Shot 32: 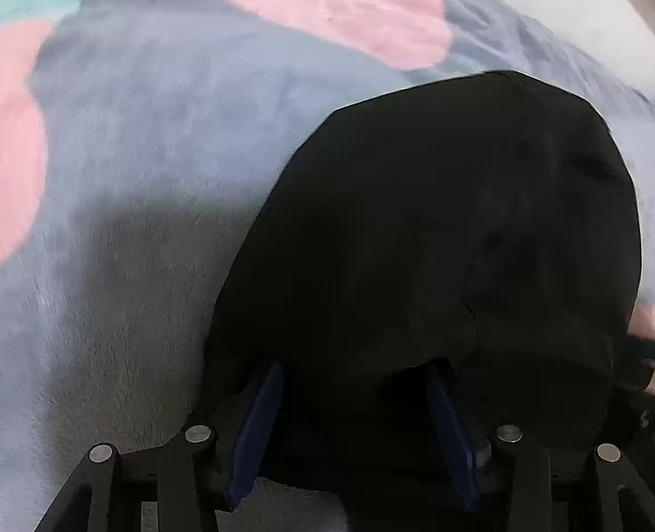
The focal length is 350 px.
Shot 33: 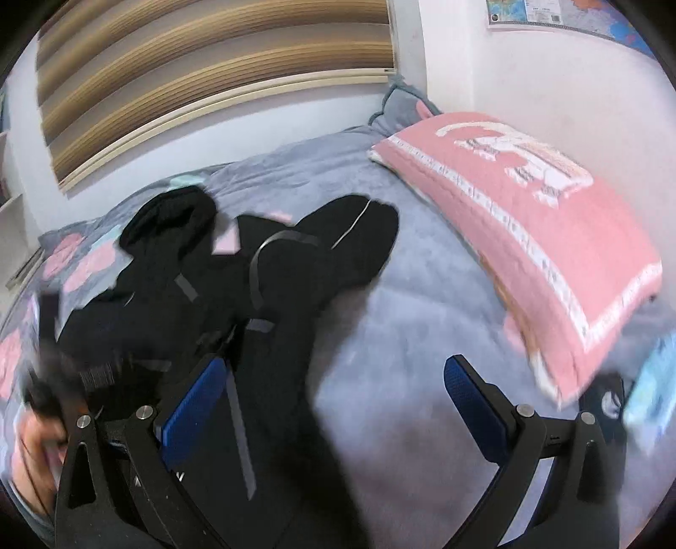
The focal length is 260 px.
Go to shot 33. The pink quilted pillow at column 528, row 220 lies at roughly 267mm from the camera.
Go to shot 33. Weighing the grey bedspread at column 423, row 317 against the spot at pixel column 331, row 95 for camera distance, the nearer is the grey bedspread at column 423, row 317.
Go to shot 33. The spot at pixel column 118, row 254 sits 539mm from the camera.
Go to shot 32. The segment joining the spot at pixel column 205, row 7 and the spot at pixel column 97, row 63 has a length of 64mm.
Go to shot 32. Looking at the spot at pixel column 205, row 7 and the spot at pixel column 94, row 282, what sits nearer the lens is the spot at pixel column 94, row 282.
